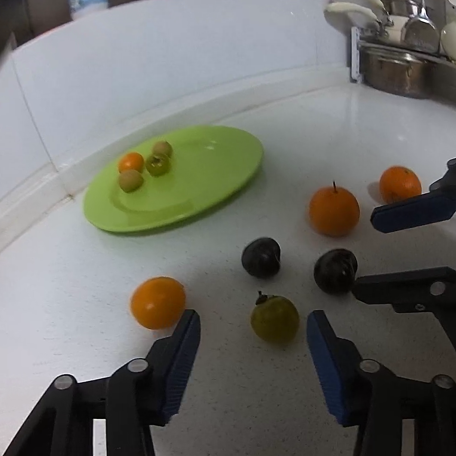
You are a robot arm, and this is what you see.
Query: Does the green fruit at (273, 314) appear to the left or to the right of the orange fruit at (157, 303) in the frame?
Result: Right.
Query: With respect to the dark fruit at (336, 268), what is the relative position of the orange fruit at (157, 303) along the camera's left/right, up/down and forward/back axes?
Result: Left by 0.108 m, down by 0.021 m, back by 0.004 m.
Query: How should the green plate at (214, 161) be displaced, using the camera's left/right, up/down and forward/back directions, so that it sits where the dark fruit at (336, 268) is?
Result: Right by 0.096 m, down by 0.115 m, back by 0.147 m.
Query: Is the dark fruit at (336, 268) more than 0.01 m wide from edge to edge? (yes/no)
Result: Yes.
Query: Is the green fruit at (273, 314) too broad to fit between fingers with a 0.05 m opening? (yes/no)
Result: No.
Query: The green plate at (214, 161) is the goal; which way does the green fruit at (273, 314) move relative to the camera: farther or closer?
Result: Farther.
